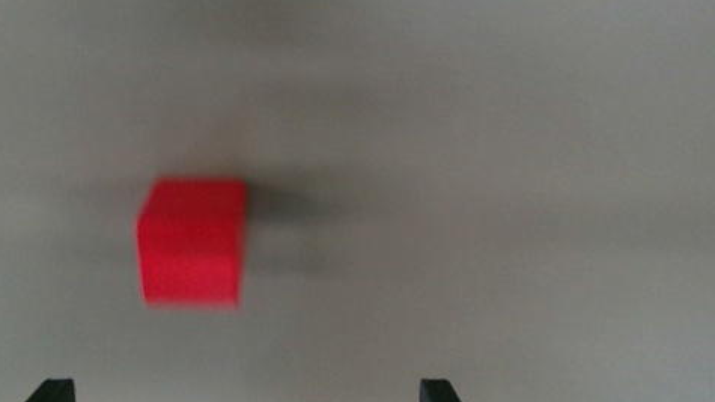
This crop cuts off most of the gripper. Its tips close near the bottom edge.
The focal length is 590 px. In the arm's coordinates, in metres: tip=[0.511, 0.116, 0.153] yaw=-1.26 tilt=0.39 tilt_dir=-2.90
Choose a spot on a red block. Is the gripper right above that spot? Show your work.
Red block: pixel (194, 241)
Going straight down, the gripper lands at: (274, 150)
Offset right in the image ≈ -0.036 m
Offset up in the image ≈ -0.025 m
Image right, in the arm's axes = (cos(yaw), sin(yaw)) = (cos(-1.26), sin(-1.26)) = (0.306, -0.952)
Image up, in the arm's axes = (-sin(yaw), cos(yaw)) = (0.952, 0.306)
Move = offset right × image right + offset up × image up = -0.036 × (0.306, -0.952) + (-0.025) × (0.952, 0.306) = (-0.035, 0.027) m
Goal = tip + move = (0.511, 0.116) + (-0.035, 0.027) = (0.476, 0.143) m
Length of the move = √((-0.035)² + 0.027²) = 0.044 m
Lined up (within 0.02 m)? 0.044 ≥ 0.02, so no
